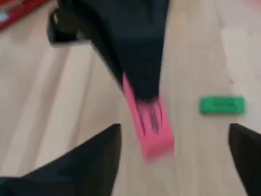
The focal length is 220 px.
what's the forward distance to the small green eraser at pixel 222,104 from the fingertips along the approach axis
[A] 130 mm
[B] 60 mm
[A] 130 mm
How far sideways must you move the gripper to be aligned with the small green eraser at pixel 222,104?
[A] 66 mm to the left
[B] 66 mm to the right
[B] 66 mm to the right
